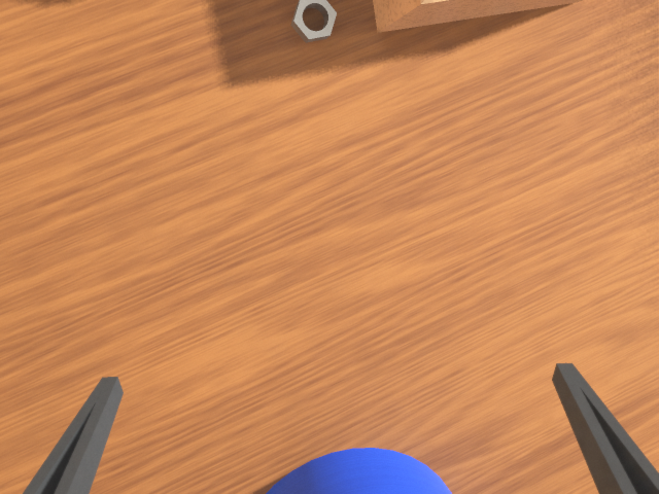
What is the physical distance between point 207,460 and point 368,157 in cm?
12.8

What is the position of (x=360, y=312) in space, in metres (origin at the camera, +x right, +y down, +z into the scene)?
(0.012, 0.025, 0.213)

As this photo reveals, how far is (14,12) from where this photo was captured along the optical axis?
17.1cm

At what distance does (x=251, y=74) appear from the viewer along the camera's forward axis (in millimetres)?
189

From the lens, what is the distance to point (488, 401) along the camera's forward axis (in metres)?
0.232

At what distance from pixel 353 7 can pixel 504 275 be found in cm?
11.6

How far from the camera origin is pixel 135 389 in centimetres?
19.9

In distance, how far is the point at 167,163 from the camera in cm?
18.8

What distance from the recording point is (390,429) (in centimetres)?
22.4

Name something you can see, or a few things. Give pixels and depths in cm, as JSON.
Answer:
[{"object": "nut", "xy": [324, 11], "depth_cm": 18.7}]

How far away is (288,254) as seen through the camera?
203mm

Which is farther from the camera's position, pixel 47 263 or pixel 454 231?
pixel 454 231

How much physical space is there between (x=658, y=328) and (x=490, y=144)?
0.379 ft

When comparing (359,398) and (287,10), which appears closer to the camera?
(287,10)

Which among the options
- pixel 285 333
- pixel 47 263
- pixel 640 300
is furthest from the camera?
pixel 640 300

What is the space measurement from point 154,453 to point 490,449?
0.446 ft

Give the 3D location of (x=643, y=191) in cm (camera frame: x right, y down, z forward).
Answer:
(12.9, -2.3, 23.0)

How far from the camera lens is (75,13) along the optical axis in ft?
0.573
